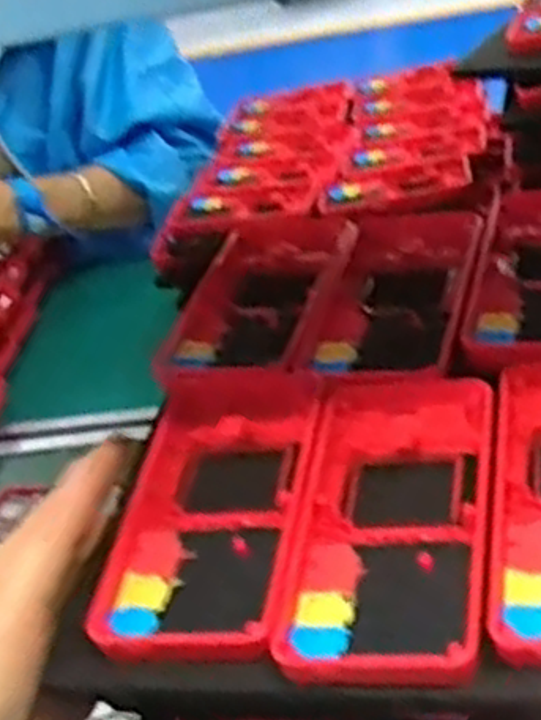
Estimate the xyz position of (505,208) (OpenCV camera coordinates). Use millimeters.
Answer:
(110, -71, 496)

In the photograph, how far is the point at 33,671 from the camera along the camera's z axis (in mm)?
352

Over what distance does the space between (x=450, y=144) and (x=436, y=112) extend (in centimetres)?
10.8

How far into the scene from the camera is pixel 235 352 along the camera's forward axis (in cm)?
47.8

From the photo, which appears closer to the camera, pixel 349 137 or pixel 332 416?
pixel 332 416

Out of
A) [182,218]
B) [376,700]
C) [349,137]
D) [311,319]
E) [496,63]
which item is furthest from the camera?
[349,137]

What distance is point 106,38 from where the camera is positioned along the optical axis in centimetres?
117.0

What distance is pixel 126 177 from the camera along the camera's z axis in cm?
116.3

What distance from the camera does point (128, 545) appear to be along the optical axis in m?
0.373

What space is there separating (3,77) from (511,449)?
0.929m

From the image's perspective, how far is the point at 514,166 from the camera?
2.748 ft

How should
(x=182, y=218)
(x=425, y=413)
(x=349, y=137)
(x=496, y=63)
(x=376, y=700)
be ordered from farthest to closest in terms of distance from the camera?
(x=349, y=137) > (x=182, y=218) > (x=496, y=63) > (x=425, y=413) > (x=376, y=700)

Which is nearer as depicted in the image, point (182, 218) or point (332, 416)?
point (332, 416)

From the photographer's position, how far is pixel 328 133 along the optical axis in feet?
3.467

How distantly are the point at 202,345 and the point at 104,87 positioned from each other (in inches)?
31.09

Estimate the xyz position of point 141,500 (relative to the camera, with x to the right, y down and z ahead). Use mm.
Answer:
(-46, 50, 386)

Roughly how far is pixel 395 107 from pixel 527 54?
12.00 inches

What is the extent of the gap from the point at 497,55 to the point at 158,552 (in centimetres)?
58.0

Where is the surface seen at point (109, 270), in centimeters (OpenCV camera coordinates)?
(-18.0, -10.1, 122.3)

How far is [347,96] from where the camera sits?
44.56 inches

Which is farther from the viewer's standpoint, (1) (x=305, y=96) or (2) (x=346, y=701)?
(1) (x=305, y=96)

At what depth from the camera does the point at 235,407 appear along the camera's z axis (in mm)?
414

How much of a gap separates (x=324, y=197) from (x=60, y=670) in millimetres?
630
